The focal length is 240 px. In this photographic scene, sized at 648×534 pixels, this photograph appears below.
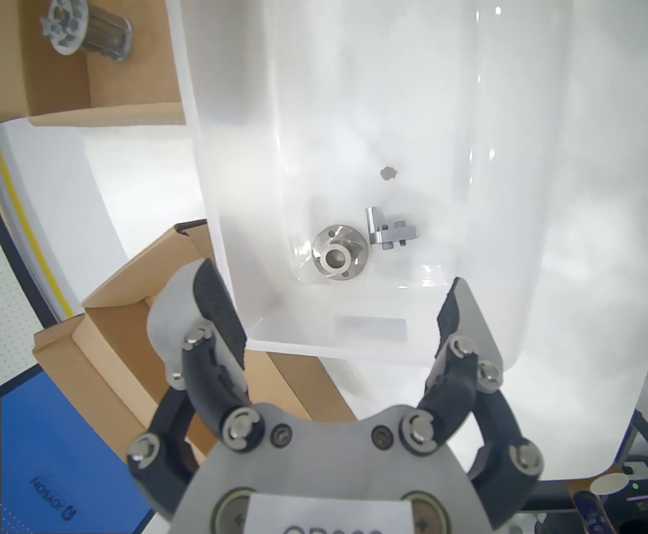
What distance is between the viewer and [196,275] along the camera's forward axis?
99mm

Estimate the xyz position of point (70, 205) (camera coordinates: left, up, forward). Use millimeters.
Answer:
(1226, 309, 1110)

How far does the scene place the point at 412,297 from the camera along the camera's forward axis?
23.0cm

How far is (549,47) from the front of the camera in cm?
14.7

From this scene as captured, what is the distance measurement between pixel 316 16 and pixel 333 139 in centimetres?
9.1

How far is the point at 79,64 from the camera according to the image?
0.224 metres

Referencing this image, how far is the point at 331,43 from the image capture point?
0.180 metres

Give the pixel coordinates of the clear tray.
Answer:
(243, 202)

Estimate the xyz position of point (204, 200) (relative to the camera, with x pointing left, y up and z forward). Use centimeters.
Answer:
(7.7, 4.5, 16.0)

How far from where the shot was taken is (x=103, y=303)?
0.934 ft

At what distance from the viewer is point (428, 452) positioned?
0.054 metres

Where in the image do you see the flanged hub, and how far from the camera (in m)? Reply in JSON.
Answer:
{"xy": [337, 256], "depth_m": 0.230}

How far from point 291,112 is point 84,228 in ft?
4.839

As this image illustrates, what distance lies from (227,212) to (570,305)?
0.303 m

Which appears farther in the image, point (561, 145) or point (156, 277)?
point (156, 277)

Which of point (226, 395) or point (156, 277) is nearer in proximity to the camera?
point (226, 395)

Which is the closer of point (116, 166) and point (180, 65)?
point (180, 65)

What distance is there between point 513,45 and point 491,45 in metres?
0.015

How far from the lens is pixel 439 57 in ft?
0.550
